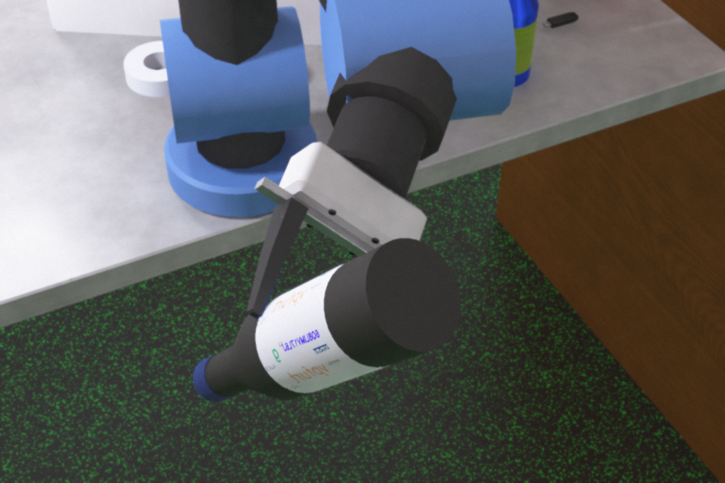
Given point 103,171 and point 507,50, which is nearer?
point 507,50

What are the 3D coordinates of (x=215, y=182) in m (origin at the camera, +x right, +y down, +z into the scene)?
(-0.129, -0.052, 0.989)

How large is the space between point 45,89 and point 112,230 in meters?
0.230

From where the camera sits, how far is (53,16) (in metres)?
1.205

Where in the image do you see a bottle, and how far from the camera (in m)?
(340,325), 0.580 m

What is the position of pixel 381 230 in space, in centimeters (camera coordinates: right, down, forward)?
(1.2, -0.7, 70.3)

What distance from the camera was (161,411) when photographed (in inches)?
79.30

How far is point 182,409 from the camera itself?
2018 mm

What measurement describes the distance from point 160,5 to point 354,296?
706 millimetres

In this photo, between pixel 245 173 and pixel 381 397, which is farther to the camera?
pixel 381 397

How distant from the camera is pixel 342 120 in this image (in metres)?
0.730

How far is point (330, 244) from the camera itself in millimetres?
2323

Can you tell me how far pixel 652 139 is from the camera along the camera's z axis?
1.786 m

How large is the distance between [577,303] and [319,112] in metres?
1.179

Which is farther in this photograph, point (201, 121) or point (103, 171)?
point (103, 171)

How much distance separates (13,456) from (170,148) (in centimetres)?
111.3

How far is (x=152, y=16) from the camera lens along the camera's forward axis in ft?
3.920

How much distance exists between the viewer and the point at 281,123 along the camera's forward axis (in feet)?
3.166
